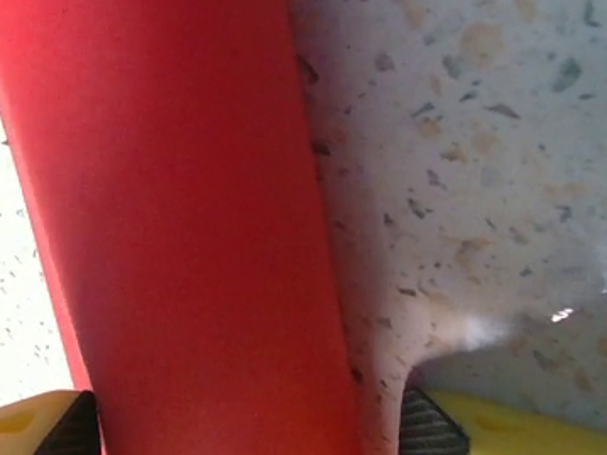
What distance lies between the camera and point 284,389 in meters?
0.083

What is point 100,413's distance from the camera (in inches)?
3.56

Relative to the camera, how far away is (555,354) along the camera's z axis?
0.263 ft

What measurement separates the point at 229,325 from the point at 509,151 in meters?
0.037

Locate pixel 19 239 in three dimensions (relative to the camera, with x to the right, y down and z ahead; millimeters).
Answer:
(-67, 3, 151)

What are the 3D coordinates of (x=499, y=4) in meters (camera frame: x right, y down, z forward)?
(0.020, -0.022, 0.067)

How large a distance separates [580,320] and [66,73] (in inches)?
2.45

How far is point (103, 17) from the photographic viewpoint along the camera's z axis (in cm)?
6.4

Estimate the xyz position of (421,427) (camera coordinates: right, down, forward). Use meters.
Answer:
(0.015, 0.025, 0.087)

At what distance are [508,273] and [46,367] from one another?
5.21 inches

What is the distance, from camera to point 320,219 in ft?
0.284

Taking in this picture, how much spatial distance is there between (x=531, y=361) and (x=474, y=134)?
0.028 meters

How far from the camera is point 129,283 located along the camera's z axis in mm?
76

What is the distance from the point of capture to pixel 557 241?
0.074 m

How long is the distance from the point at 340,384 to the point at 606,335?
3.3cm

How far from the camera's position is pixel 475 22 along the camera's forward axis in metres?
0.069

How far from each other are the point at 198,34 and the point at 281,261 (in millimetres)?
28

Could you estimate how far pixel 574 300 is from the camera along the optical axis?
0.249 feet
